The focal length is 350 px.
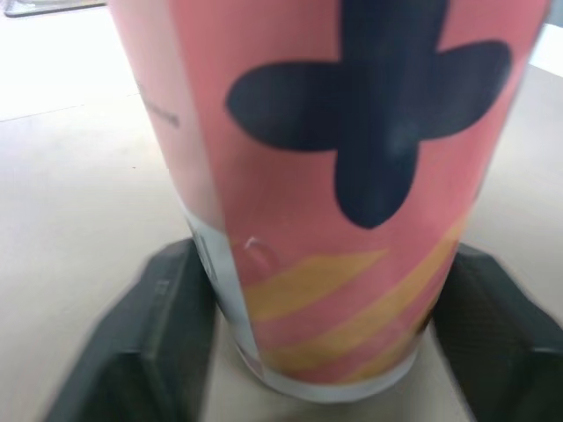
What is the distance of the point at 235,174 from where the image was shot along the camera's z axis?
0.05 m

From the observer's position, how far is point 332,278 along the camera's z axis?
5.7 centimetres

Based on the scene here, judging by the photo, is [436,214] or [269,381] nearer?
[436,214]

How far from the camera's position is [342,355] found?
0.223 feet

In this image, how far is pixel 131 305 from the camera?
0.06 metres

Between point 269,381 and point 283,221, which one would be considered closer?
point 283,221

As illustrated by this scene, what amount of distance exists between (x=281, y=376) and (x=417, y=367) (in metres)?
0.04

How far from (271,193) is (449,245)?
0.112ft

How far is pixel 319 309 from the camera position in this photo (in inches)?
2.39

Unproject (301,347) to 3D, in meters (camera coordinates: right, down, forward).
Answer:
(0.004, 0.027, 0.067)

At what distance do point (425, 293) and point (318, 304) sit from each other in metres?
0.02

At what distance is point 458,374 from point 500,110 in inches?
2.07

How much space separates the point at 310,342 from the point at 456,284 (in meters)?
0.03

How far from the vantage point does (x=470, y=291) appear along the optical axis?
0.07 m

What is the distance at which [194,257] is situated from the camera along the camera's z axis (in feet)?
0.24

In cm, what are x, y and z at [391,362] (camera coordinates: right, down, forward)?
(2.4, 3.3, 7.4)

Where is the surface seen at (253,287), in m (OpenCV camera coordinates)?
(-0.005, 0.014, 0.061)

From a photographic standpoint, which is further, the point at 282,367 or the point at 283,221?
the point at 282,367

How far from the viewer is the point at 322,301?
2.35 inches

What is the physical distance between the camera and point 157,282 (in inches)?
2.54
